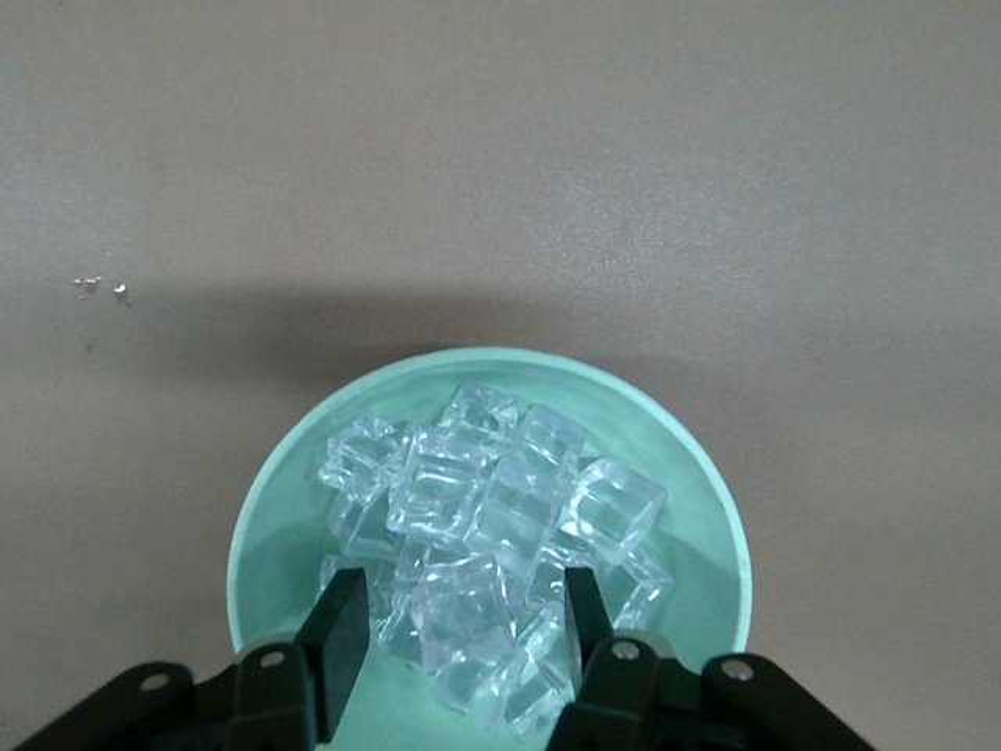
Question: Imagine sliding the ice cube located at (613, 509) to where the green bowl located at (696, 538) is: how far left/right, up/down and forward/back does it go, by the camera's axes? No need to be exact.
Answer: 0.02 metres right; 0.01 metres down; 0.01 metres back

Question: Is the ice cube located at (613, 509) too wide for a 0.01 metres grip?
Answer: yes

